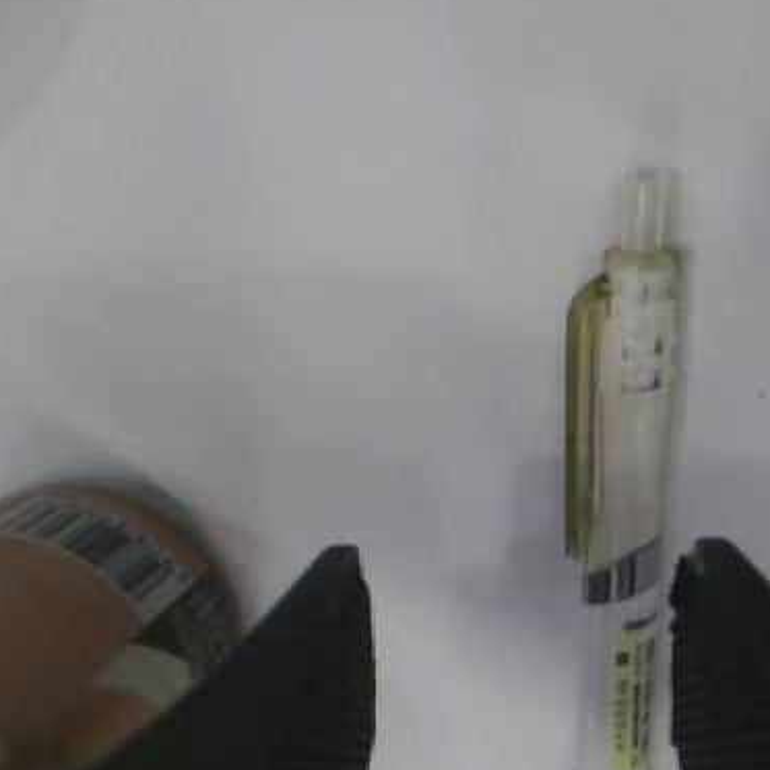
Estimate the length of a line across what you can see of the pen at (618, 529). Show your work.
Physical size: about 1.5 cm
Edge pixels: (564, 526), (663, 533)
Size in the image = sqrt((663 - 564)^2 + (533 - 526)^2) = 99 px
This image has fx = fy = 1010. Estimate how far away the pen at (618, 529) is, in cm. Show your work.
Distance = focal length * physical size / size in the image = 1010 * 1.5 / 99 = 15.3 cm
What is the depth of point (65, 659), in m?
0.135
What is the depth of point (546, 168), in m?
0.144
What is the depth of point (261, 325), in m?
0.160
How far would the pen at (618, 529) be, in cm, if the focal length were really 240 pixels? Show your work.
Distance = focal length * physical size / size in the image = 240 * 1.5 / 99 = 3.6 cm
